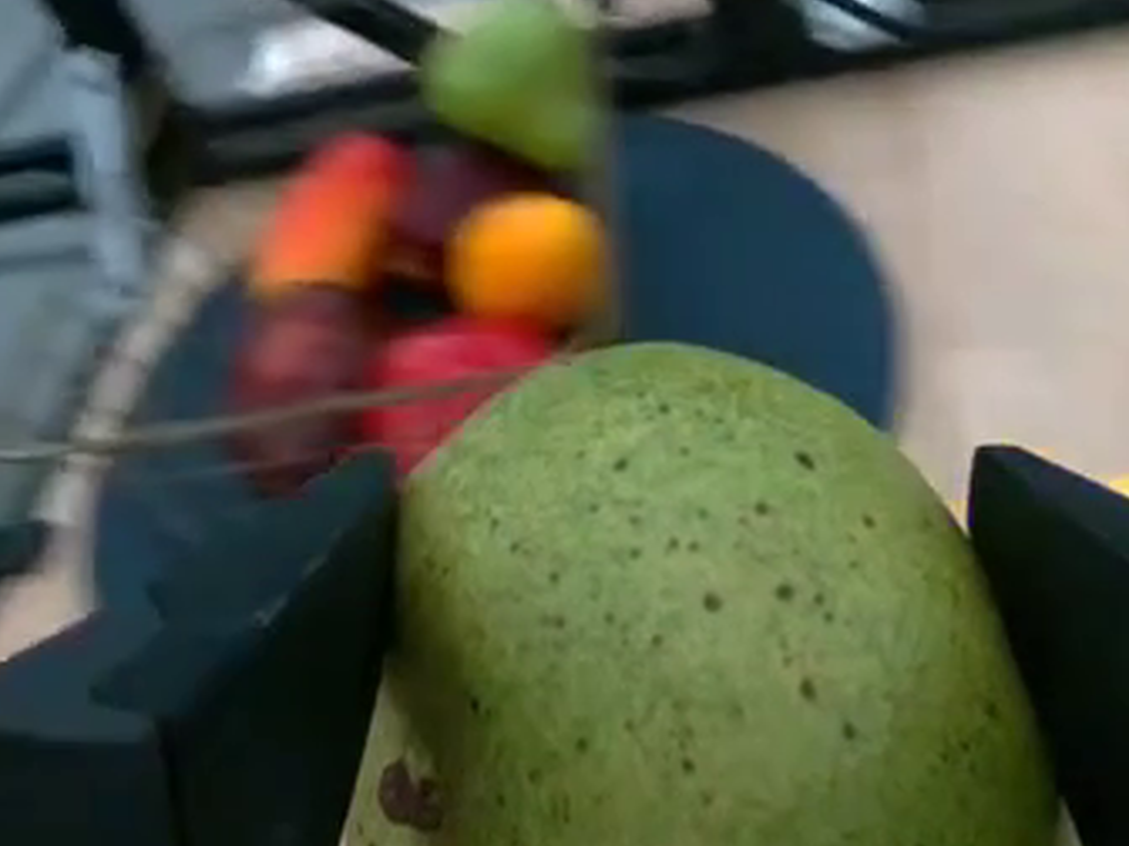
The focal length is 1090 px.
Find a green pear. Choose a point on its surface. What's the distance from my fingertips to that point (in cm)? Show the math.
Where the fingertips would meet: pixel (680, 488), depth ≈ 10.9 cm
Green pear: pixel (690, 582), depth ≈ 8.3 cm
Ahead = object depth − fingertip depth = 8.3 − 10.9 = -2.6 cm
Right of the fingertips ≈ -0.2 cm
Down from the fingertips ≈ 0.3 cm
Total distance = √(ahead² + right² + down²) = √((-2.6)² + (-0.2)² + 0.3²) = 2.6 cm
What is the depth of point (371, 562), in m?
0.09
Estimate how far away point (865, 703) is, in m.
0.08
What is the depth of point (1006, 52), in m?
0.56
